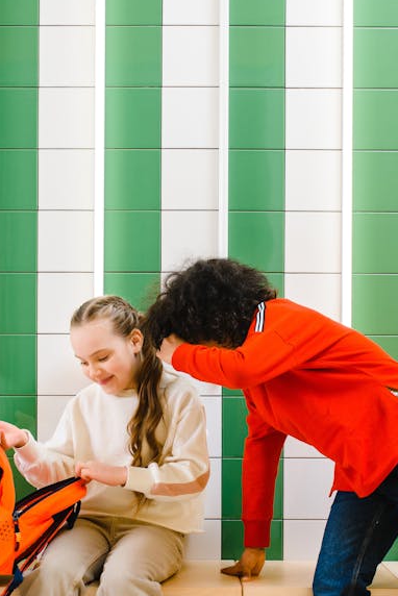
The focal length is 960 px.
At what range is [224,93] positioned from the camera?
2.80 meters

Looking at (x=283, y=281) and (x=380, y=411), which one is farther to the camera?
(x=283, y=281)

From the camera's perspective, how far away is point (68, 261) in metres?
2.80

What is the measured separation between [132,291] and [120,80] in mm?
605

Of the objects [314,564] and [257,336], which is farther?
[314,564]

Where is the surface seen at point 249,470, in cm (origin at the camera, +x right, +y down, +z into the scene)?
(13, 45, 248)

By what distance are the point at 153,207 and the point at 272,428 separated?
76 centimetres

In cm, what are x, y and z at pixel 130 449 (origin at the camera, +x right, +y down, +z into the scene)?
(-18, 39, 245)

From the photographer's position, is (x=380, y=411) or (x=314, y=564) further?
(x=314, y=564)

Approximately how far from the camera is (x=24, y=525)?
2.18 meters

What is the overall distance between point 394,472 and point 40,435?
42.2 inches

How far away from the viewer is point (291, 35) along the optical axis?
2.86 metres

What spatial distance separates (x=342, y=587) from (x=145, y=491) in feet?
1.71

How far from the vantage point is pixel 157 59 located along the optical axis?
2.85 meters

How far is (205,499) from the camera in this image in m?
2.72

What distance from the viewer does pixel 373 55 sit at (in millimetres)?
2876

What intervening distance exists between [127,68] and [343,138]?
65 cm

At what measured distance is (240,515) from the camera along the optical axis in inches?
107

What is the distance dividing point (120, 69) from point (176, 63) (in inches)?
6.4

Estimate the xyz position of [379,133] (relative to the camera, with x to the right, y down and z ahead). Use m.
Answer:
(0.52, -0.47, 2.86)

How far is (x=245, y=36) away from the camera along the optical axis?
2856mm
